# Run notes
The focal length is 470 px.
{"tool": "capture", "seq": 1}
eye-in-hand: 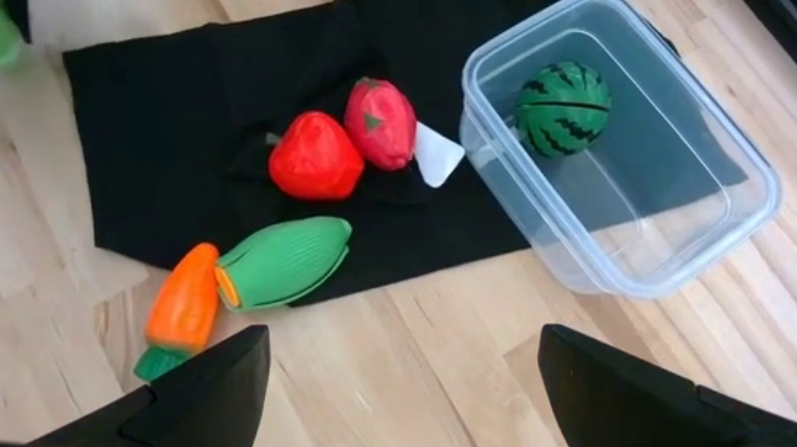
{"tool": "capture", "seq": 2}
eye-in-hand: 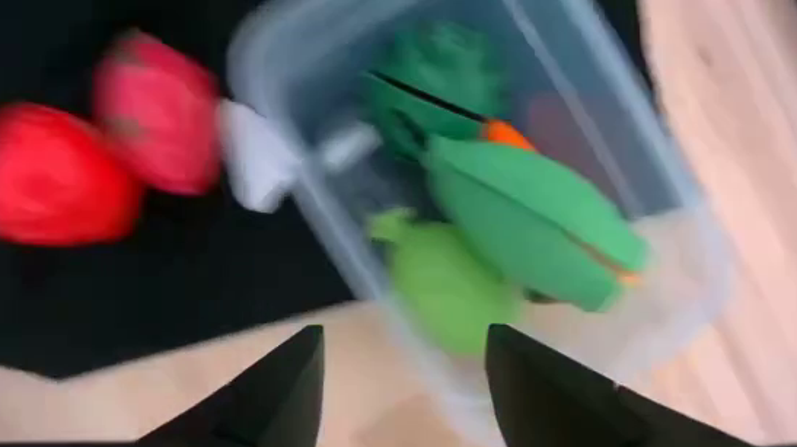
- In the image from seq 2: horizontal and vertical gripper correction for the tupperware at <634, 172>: right by 9.9 cm, up by 2.3 cm
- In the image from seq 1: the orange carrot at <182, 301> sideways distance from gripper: left by 12.2 cm
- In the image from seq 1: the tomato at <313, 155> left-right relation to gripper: left
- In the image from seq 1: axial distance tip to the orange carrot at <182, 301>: 16.2 cm
